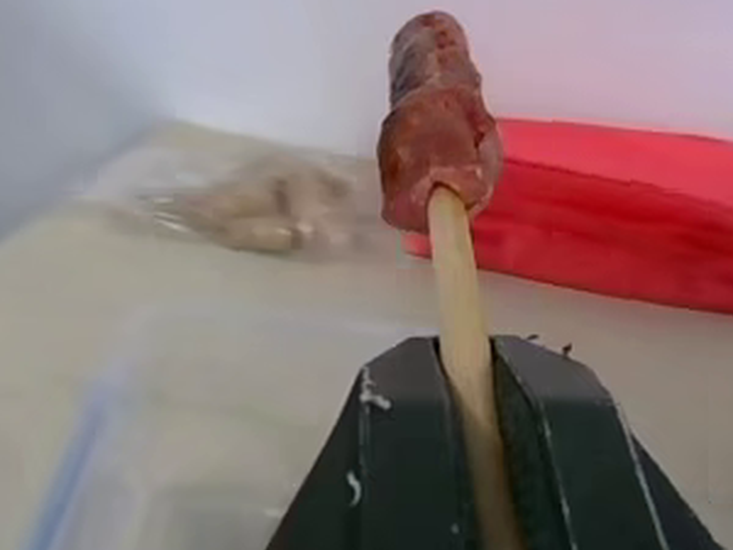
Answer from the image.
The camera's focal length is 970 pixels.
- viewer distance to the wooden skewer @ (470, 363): 9 centimetres
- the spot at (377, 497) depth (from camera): 7 centimetres
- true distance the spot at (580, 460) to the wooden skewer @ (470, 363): 2 centimetres
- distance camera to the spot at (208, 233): 54 centimetres
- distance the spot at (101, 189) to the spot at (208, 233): 7 centimetres
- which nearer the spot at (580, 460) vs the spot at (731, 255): the spot at (580, 460)
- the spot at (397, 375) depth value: 8 centimetres
